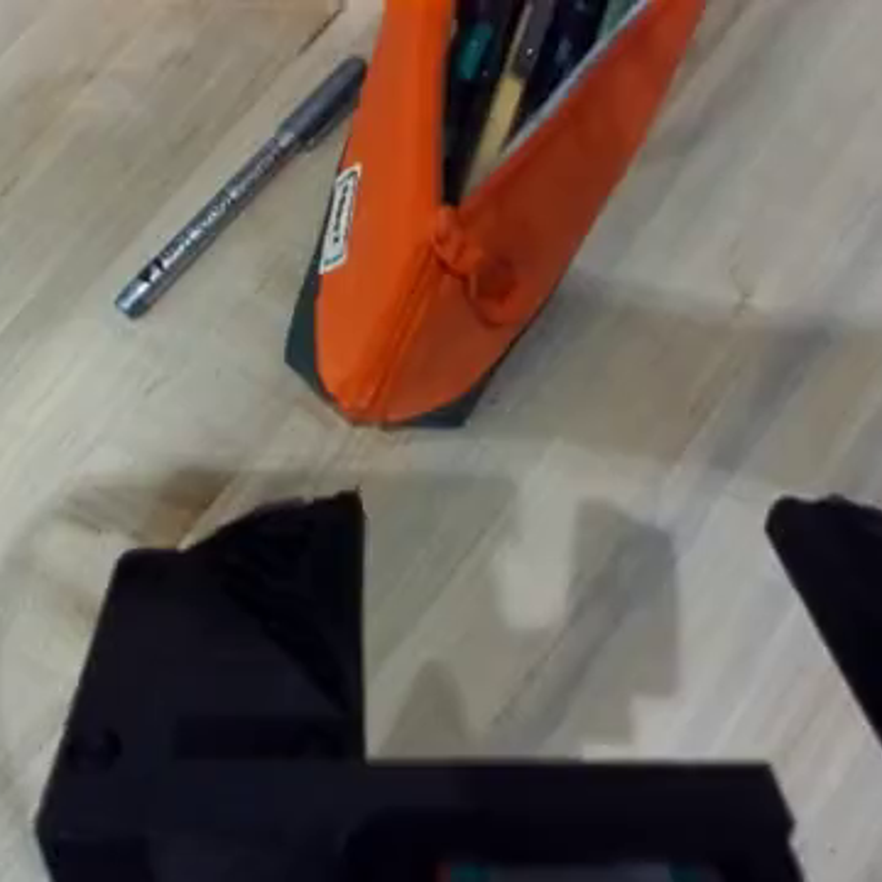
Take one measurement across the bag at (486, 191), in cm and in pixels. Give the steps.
Actual span ~ 9.2 cm
Opposite edges: (349, 132), (587, 236)
Apparent span = sqrt((587 - 349)**2 + (236 - 132)**2) = 260 px
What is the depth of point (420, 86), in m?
0.272
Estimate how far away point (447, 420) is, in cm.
35.3
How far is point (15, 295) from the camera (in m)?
0.350
